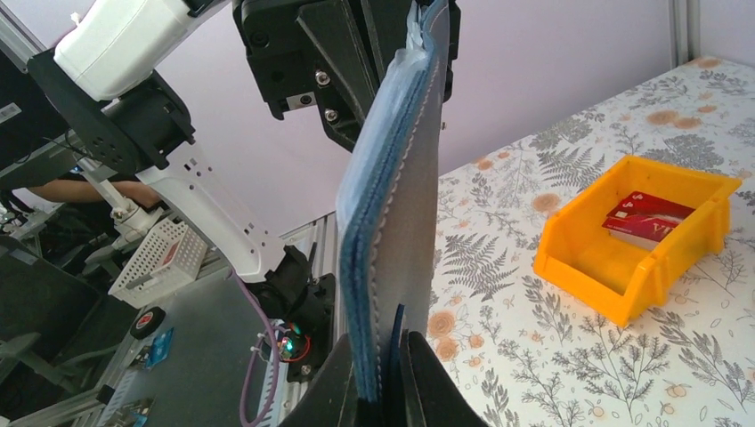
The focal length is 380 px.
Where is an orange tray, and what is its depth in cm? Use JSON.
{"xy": [620, 276], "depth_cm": 43.8}
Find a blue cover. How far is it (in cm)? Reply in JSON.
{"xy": [386, 205], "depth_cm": 6.1}
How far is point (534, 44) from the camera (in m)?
0.688
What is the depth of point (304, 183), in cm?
82.8
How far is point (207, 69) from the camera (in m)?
0.676
